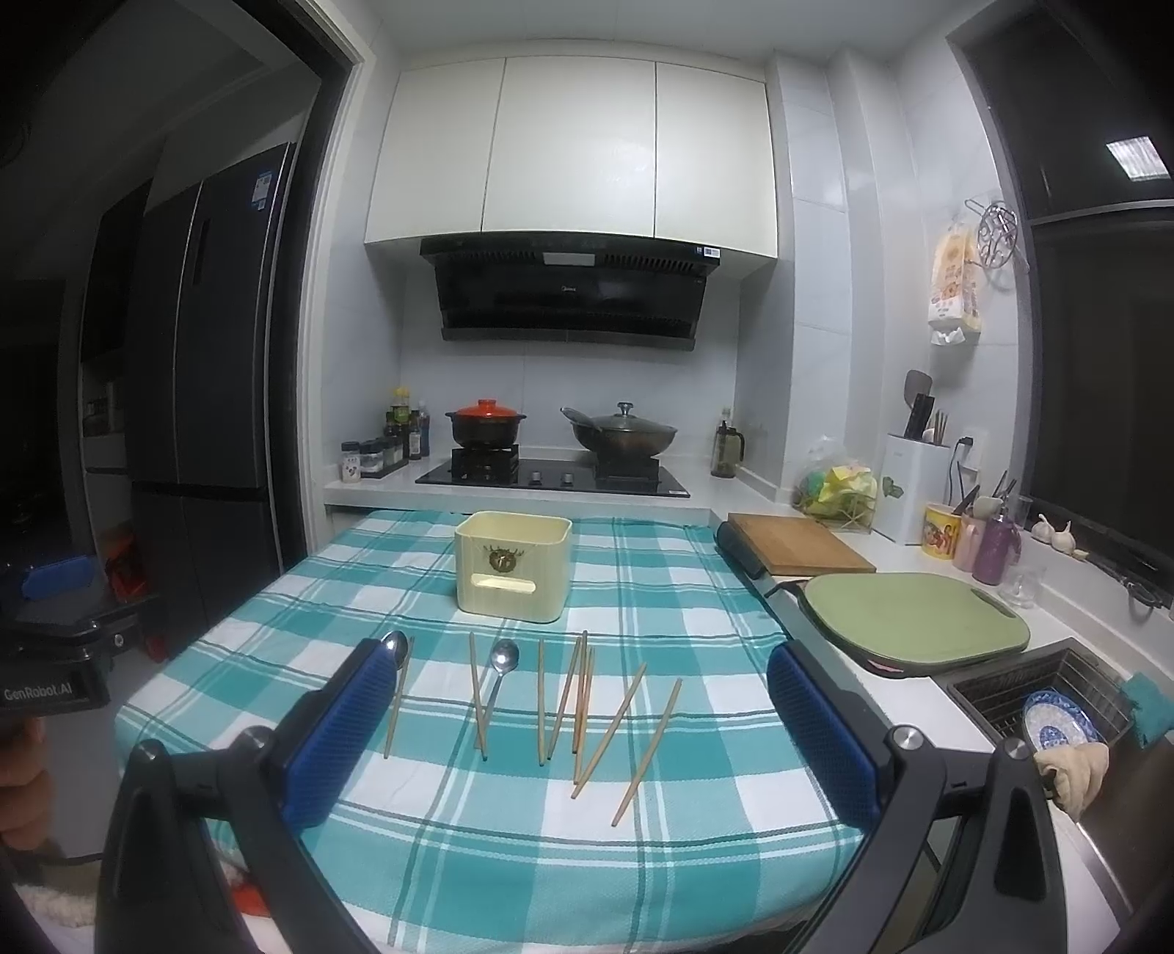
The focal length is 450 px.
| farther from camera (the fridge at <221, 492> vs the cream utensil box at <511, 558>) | fridge |
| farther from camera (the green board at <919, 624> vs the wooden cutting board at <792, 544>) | wooden cutting board |
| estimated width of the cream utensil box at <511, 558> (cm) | 16.4 |
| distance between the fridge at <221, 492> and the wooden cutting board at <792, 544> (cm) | 149.3 |
